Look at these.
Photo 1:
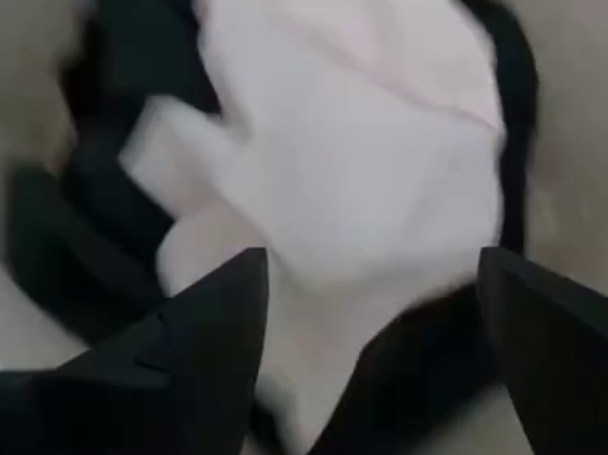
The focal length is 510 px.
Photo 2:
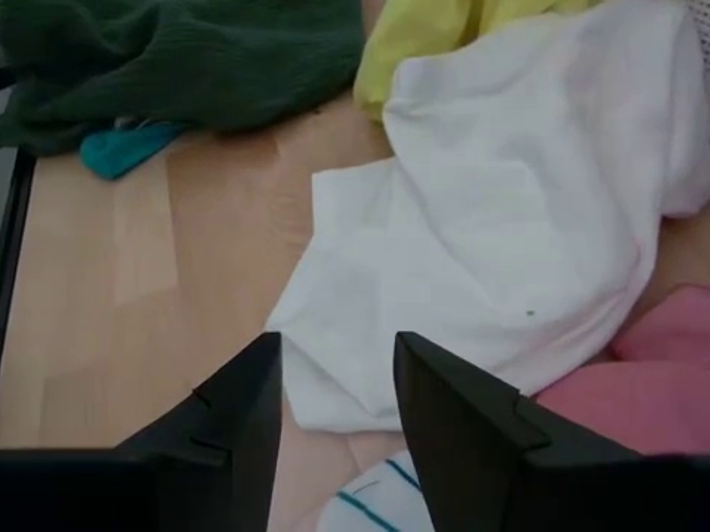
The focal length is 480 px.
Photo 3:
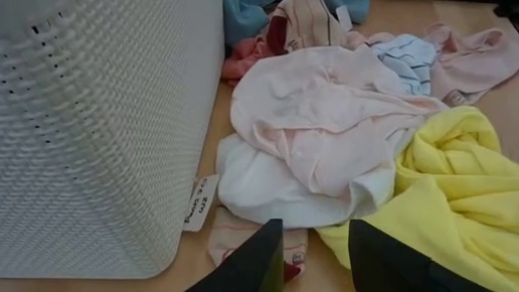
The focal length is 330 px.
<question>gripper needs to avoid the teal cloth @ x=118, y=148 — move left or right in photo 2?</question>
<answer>right</answer>
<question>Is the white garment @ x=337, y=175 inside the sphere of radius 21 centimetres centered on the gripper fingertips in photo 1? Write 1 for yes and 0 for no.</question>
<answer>1</answer>
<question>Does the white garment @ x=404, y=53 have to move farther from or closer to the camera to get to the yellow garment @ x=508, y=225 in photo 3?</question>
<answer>closer</answer>
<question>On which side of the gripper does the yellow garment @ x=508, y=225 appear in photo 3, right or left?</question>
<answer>right</answer>
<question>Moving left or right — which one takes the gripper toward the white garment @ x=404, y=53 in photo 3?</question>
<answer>right</answer>
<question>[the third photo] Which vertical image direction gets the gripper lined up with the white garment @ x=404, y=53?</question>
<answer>up</answer>
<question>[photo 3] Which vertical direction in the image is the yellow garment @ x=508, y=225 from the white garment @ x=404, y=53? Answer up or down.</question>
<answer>down</answer>
